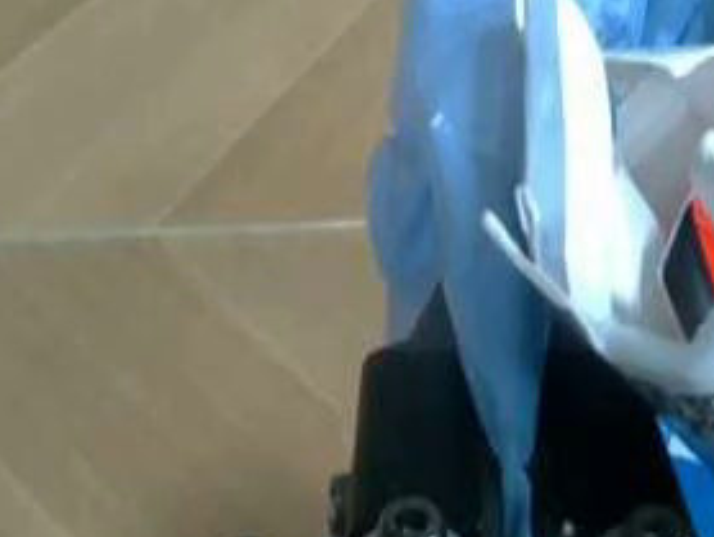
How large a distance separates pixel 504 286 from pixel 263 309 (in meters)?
0.42

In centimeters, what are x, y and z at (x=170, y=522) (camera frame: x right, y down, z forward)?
(-10.3, 10.7, 46.7)

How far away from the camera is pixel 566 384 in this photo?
118mm

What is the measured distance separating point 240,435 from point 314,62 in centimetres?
23.8

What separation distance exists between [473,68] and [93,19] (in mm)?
543

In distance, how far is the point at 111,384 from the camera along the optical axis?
19.67 inches

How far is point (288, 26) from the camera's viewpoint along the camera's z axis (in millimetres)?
647

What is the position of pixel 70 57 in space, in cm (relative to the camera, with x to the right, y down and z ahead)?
(-19.9, -10.9, 60.4)

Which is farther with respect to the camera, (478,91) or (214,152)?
(214,152)

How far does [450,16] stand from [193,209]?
44.0cm

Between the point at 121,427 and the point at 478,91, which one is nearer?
the point at 478,91

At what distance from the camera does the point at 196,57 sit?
62.0 centimetres

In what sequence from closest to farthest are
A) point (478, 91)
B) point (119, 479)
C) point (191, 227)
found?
point (478, 91)
point (119, 479)
point (191, 227)

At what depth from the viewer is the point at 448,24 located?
0.454ft

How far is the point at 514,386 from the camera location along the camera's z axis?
0.12 meters

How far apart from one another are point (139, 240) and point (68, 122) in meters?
0.09

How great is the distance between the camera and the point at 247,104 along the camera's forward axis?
60.7 centimetres

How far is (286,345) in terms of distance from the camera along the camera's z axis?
1.721 feet

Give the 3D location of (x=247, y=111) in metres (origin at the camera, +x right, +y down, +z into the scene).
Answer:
(-0.076, -0.082, 0.604)

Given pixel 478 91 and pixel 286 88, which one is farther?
pixel 286 88

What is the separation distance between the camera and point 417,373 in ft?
0.41

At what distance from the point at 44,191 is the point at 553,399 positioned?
49.3 cm

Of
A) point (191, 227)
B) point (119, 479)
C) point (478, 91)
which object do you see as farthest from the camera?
point (191, 227)
